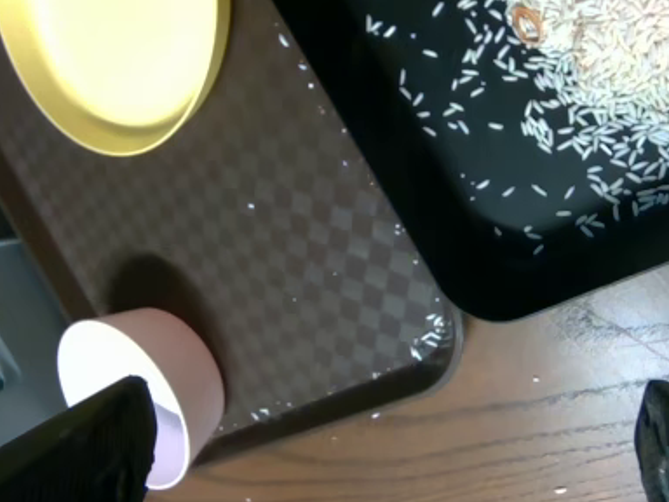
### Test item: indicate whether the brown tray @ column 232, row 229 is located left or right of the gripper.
Left

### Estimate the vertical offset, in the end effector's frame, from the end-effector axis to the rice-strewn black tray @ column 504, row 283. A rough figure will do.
2 in down

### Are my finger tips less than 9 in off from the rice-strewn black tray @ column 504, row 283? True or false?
True

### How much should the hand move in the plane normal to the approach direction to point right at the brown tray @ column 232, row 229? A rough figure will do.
4 in left / 3 in down

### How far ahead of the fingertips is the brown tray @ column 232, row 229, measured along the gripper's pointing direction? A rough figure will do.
9 in

